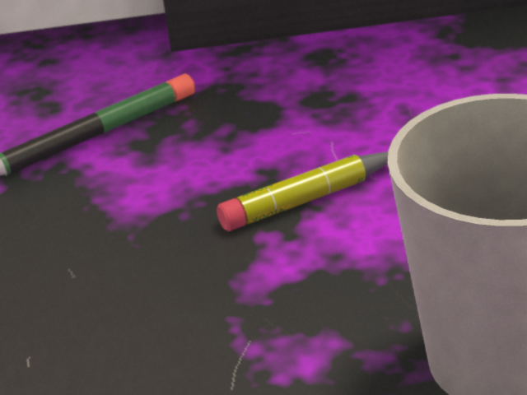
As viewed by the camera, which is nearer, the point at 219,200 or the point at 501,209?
the point at 501,209

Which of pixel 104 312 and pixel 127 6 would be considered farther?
pixel 127 6

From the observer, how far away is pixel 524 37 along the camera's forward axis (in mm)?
653

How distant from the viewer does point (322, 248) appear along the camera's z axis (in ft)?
1.740

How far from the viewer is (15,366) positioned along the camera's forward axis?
1.608 feet

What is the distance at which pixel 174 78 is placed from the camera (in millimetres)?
632

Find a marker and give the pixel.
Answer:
(298, 190)

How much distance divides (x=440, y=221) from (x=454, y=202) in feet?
0.213

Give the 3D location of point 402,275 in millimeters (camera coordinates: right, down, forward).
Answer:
(54, 30, 512)

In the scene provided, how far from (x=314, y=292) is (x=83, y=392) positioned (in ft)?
0.319

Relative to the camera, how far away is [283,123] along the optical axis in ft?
2.001

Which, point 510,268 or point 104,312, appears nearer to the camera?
point 510,268

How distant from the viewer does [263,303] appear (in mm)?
506

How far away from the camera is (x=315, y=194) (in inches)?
21.74

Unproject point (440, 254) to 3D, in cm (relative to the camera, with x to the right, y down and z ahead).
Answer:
(5.5, 1.8, 40.8)

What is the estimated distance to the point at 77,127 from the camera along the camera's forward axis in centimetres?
60.6

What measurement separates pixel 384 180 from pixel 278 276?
0.076 meters

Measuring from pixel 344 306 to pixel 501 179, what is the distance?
0.267 feet
